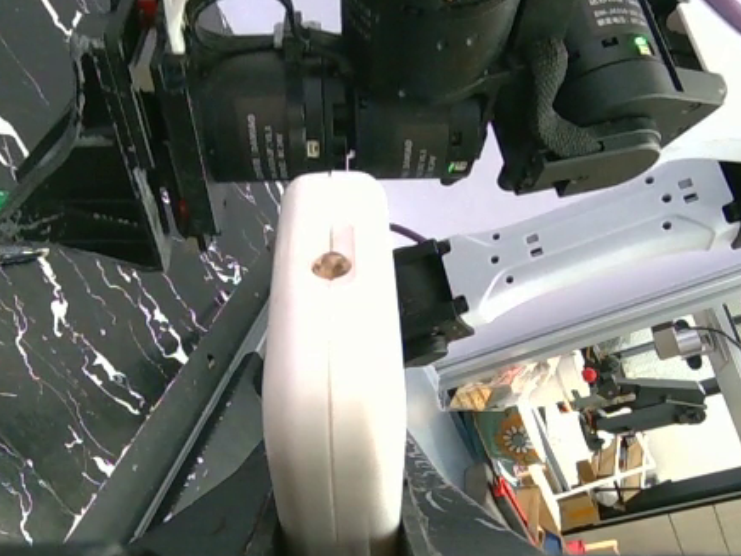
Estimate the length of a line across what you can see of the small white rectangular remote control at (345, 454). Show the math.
Actual span ≈ 1.6 cm
Edge pixels: (267, 454), (403, 454)
Span in the image = 403 - 267 = 136 px
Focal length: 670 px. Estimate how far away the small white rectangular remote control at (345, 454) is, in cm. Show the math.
Distance = focal length * actual span / span in the image = 670 * 1.6 / 136 = 7.9 cm
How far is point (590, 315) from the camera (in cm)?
83.9
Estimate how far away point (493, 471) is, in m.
0.88
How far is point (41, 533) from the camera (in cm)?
29.6
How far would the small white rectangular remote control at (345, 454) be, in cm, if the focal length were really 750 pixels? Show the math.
Distance = focal length * actual span / span in the image = 750 * 1.6 / 136 = 8.8 cm
